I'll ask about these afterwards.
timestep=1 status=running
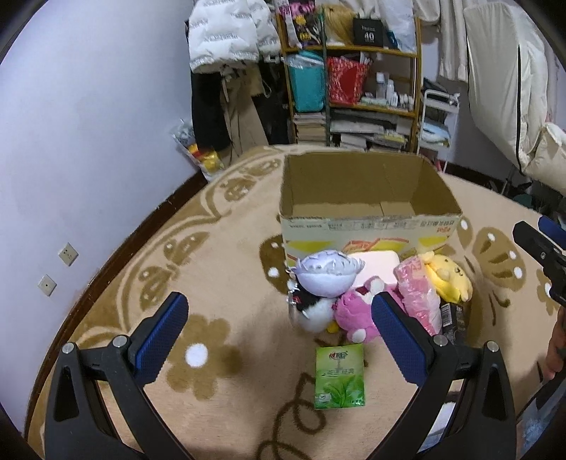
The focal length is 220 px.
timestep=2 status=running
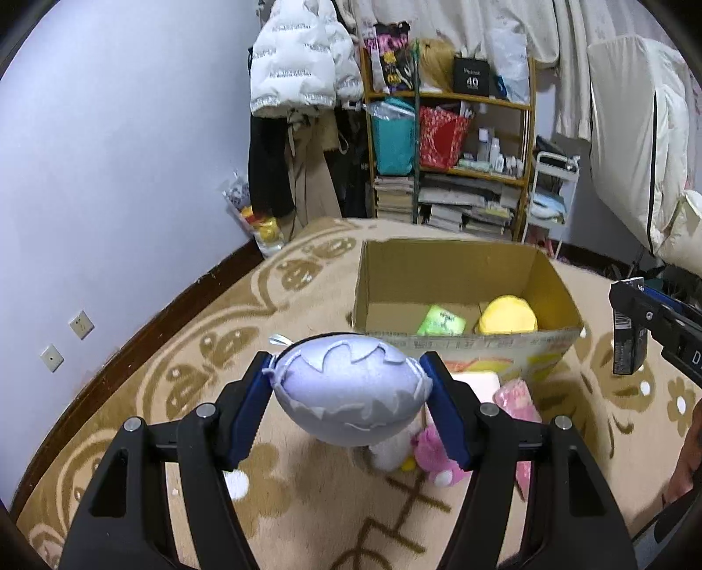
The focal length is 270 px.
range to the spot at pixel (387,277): 35 cm
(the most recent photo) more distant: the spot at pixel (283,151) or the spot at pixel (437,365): The spot at pixel (283,151)
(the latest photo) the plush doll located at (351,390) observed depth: 8 cm
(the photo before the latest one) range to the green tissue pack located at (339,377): 18 cm
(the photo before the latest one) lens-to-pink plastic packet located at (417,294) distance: 20 cm
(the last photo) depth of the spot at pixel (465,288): 35 cm
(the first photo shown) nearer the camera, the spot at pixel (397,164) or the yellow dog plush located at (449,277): The yellow dog plush located at (449,277)
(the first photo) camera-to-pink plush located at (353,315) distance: 20 cm
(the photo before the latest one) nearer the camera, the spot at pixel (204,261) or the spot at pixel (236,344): The spot at pixel (236,344)
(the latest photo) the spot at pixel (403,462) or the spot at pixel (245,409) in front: The spot at pixel (245,409)
